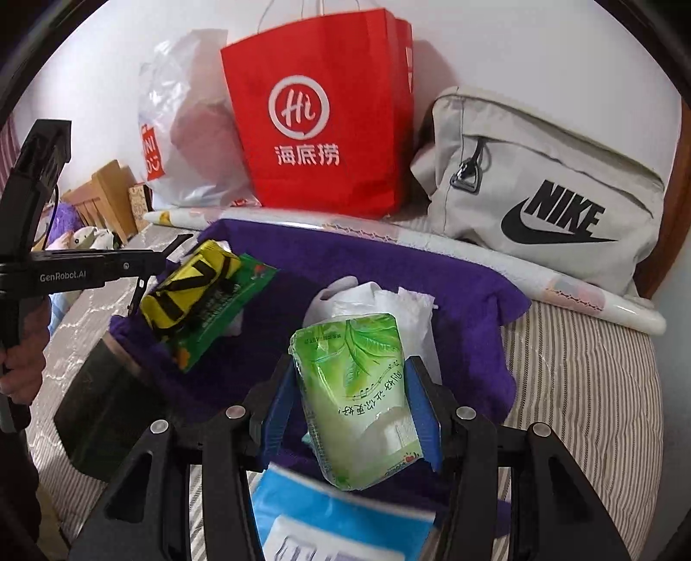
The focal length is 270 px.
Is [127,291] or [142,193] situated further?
[142,193]

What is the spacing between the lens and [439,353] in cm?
20.5

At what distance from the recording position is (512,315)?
0.648ft

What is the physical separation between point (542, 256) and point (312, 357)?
253 millimetres

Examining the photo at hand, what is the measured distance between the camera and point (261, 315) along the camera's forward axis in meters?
0.25

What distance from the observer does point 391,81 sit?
8.35 inches

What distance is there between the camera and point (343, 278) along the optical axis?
0.25 m

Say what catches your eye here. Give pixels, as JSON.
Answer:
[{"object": "striped bed", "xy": [583, 388]}]

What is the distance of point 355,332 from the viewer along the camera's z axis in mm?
122

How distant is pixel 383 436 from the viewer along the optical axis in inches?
3.90

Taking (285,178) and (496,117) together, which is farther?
(285,178)

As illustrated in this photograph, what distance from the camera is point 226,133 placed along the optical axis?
0.34 meters

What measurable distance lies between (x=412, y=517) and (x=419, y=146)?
1.248ft

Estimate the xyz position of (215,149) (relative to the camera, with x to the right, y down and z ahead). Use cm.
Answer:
(-21.2, -22.6, 33.3)

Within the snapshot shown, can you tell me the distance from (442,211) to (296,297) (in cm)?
18.4

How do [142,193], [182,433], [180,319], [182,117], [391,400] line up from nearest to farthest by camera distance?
1. [182,433]
2. [391,400]
3. [180,319]
4. [182,117]
5. [142,193]

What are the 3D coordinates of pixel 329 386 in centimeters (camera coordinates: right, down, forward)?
(-0.9, 3.9, 10.8)

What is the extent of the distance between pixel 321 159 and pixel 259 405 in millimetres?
307
